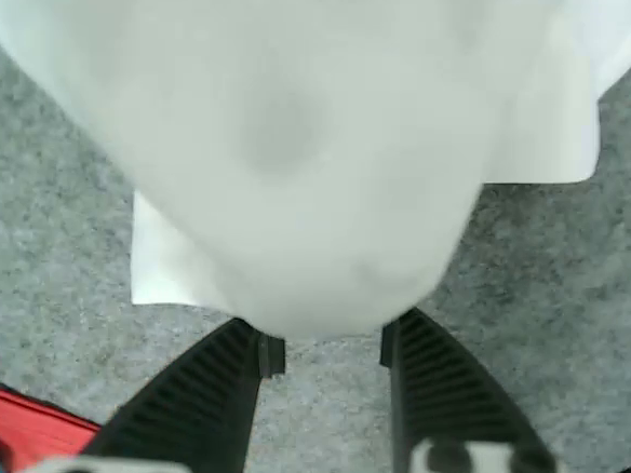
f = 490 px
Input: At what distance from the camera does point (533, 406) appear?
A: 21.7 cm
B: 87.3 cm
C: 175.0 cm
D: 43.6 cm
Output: A
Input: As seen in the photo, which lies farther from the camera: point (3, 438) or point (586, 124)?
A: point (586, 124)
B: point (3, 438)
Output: B
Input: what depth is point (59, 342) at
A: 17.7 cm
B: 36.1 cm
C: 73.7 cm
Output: A
